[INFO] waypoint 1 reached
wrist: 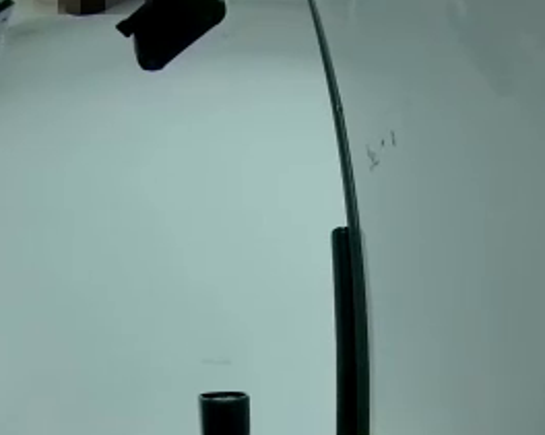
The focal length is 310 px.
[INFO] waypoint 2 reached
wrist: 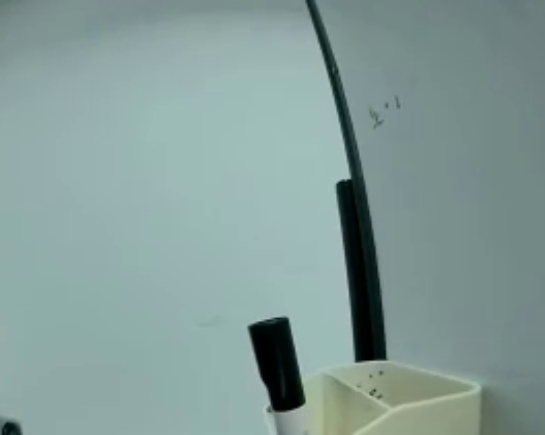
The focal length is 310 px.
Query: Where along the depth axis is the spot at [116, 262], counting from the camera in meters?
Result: Roughly 1.20 meters from the viewpoint.
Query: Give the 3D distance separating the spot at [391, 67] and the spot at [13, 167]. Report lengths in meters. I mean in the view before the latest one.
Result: I'd say 1.94 meters.
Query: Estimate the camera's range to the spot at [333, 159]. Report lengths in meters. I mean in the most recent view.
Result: 1.56 meters from the camera.
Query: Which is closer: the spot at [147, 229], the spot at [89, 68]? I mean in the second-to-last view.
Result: The spot at [147, 229], by the look of it.
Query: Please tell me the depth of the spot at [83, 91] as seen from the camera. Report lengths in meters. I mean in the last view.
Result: 1.39 meters.
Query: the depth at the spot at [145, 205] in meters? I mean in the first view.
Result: Around 1.45 meters.
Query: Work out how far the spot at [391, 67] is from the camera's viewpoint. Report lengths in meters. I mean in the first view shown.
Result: Around 0.21 meters.
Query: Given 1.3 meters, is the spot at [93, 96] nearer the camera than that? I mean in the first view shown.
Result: No
